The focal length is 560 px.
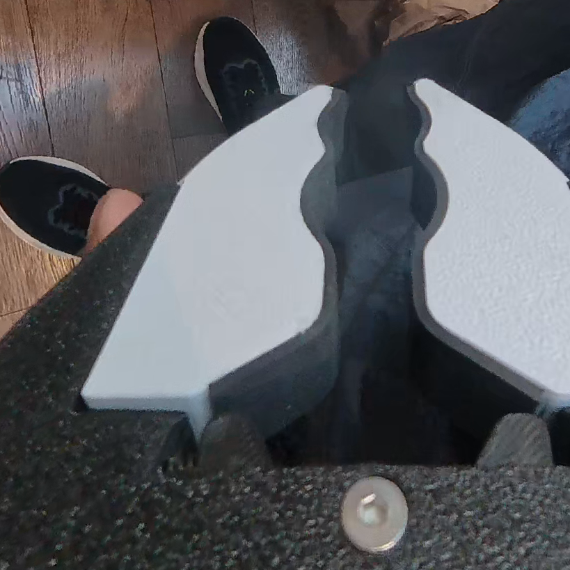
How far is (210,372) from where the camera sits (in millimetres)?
73

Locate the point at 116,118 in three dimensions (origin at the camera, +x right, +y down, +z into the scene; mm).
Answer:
(-253, -264, 874)

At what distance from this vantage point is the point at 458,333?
0.071 meters

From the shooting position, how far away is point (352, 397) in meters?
0.219

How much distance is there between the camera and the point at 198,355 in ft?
0.245

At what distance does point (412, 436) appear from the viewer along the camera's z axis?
20.4cm

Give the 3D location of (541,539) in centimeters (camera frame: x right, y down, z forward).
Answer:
(2.3, 2.1, 5.3)

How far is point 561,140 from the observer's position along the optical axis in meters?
0.205

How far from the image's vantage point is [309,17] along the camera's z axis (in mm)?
940

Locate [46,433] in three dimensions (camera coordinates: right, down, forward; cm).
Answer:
(-2.4, 1.4, 7.1)

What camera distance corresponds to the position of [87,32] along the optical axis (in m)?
0.818

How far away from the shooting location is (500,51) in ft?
0.919
